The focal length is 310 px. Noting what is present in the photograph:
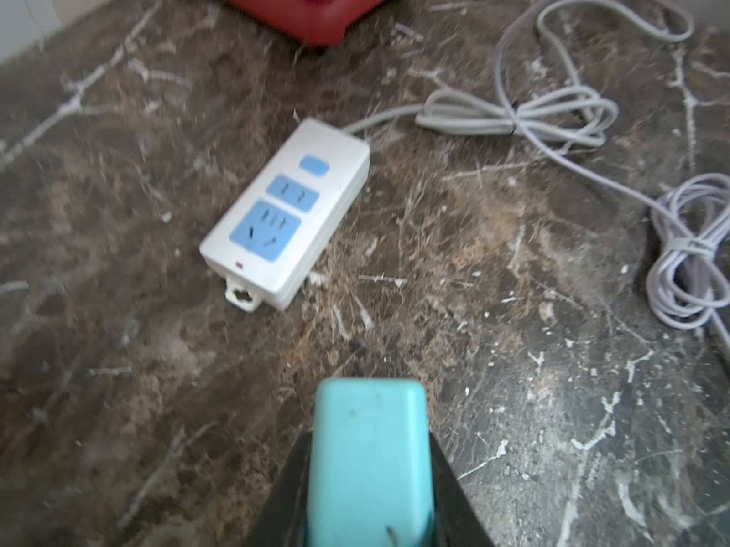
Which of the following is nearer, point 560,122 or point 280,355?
point 280,355

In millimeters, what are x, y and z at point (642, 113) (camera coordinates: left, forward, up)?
(-280, 309, 151)

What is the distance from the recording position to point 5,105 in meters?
0.263

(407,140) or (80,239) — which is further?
(407,140)

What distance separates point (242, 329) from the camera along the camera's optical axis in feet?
0.653

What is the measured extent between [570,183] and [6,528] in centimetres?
42.1

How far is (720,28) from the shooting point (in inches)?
15.16

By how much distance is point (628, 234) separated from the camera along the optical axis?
0.813ft

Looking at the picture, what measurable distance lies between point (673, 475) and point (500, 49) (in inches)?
14.60

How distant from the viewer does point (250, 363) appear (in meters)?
0.191

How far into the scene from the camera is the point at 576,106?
0.260 metres

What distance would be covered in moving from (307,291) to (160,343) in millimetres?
95

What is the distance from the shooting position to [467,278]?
0.224 m

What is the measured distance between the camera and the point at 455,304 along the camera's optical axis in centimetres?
21.5

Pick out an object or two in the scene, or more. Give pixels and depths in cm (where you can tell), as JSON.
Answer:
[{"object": "teal cube charger adapter", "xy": [369, 465], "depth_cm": 6.4}, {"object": "white power strip", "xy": [286, 213], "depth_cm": 20.0}, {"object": "white charging cable", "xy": [689, 250]}]

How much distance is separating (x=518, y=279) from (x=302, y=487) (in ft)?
0.672

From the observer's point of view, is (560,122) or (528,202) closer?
(528,202)

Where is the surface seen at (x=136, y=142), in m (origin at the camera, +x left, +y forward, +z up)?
(0.191, 0.255, 0.102)
